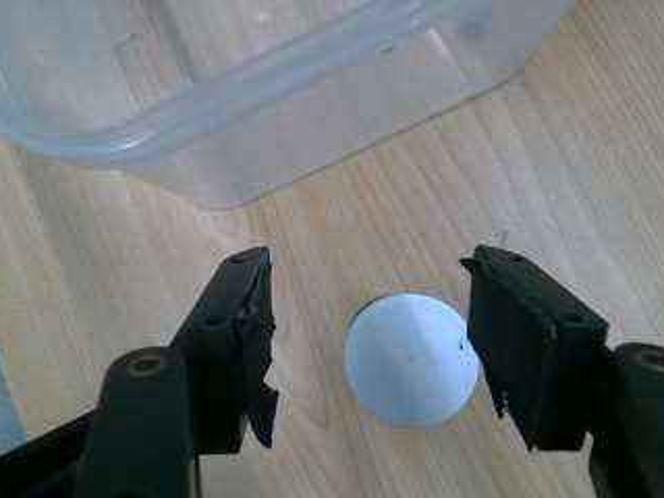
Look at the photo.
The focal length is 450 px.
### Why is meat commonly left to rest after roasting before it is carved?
Resting allows the meat to retain more of its juices when it is carved.

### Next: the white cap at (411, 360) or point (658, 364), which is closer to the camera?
point (658, 364)

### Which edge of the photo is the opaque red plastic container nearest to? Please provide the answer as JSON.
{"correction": "The plastic container is clear and colourless, not opaque red.", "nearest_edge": "top"}

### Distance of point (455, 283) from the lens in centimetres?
18.7 centimetres

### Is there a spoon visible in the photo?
No, there is no spoon visible in the photo.

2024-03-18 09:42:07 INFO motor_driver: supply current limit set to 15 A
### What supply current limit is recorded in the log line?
15 A

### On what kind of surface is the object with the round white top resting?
On a light wood-grain surface

